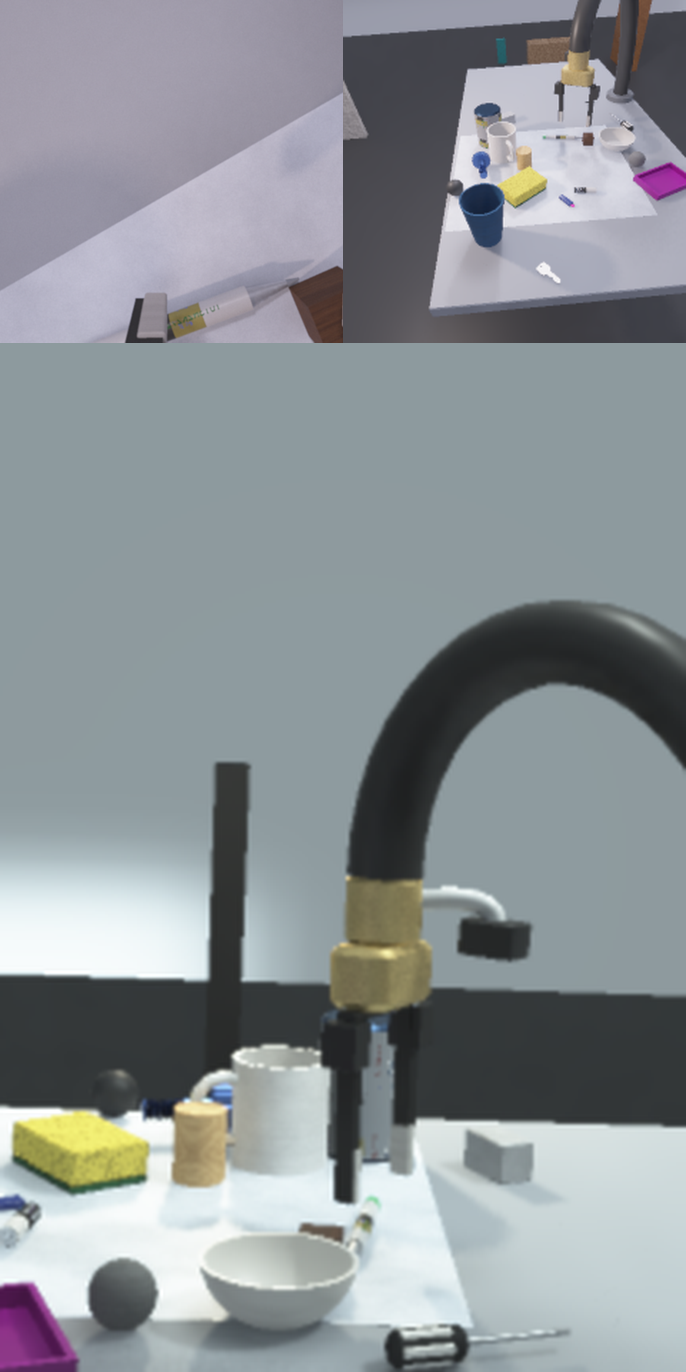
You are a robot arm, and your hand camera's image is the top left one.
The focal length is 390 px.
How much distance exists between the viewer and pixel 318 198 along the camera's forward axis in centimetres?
19.9

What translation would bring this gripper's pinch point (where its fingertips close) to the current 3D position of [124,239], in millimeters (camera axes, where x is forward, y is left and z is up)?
(45, 56, 20)

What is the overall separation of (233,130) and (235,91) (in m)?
0.02

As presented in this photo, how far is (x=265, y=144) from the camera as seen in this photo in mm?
197

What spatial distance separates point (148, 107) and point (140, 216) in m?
0.06

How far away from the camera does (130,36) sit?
0.639 ft

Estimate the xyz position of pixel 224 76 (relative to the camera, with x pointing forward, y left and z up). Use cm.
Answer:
(19.6, -2.7, 4.7)

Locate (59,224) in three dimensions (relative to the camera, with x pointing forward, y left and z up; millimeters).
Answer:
(197, 55, -26)

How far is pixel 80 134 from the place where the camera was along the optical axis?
196mm

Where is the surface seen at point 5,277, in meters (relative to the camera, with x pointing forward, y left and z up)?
(0.197, 0.082, -0.052)

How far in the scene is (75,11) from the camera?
0.19 meters

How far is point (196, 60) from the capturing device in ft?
0.64

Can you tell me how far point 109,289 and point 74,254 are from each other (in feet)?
0.08

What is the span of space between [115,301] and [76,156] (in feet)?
0.24

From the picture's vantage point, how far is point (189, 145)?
19.7 cm

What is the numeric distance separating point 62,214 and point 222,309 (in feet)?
0.30

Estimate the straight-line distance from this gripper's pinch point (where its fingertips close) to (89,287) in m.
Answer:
0.09

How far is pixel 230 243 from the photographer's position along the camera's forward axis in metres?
0.20

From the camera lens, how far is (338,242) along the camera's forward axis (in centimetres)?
20.0

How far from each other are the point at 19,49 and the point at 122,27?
0.166 feet
